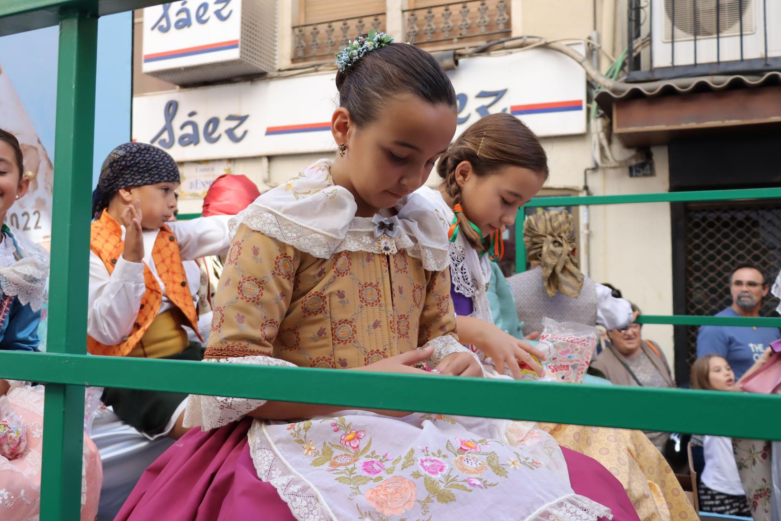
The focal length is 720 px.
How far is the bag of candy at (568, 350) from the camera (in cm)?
200.6
